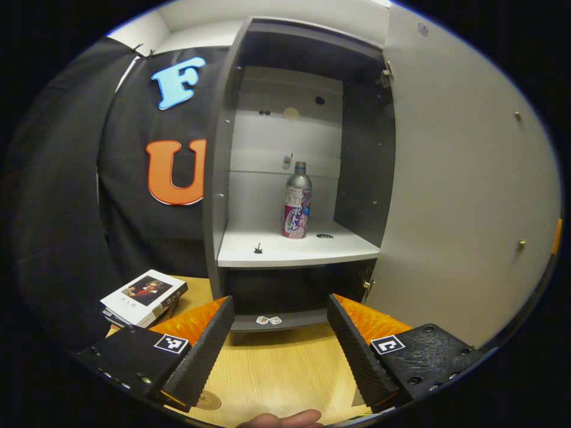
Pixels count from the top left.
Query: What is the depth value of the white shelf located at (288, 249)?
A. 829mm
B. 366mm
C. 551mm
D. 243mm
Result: B. 366mm
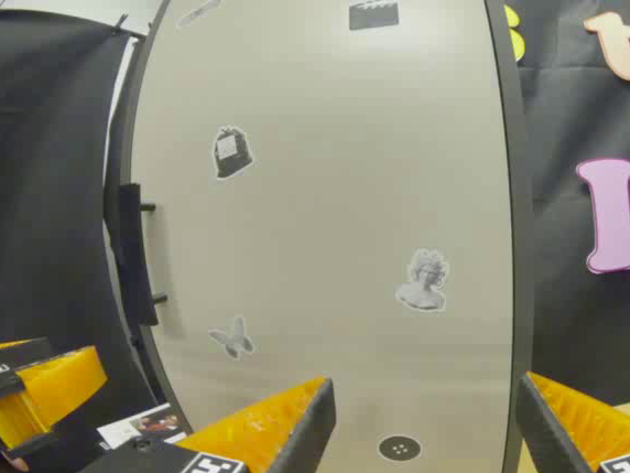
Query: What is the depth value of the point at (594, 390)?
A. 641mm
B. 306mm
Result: A. 641mm
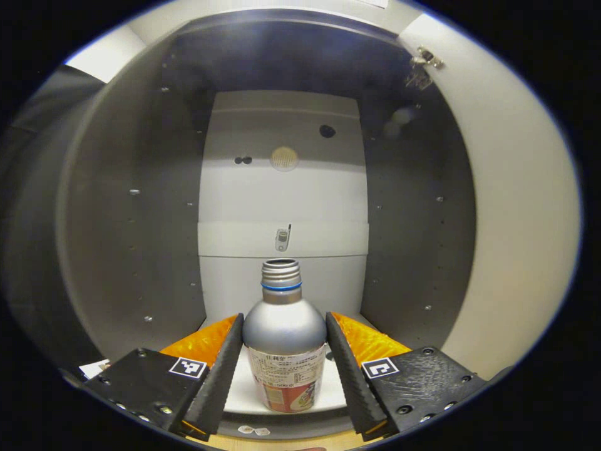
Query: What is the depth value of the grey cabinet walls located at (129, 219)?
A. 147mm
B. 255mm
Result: A. 147mm
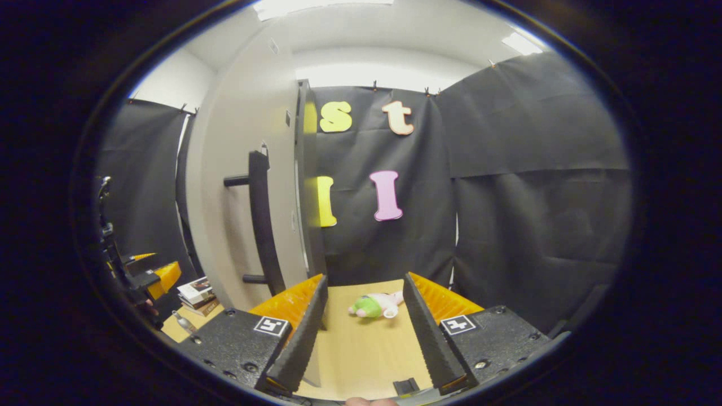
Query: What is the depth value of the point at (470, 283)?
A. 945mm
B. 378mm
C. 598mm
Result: A. 945mm
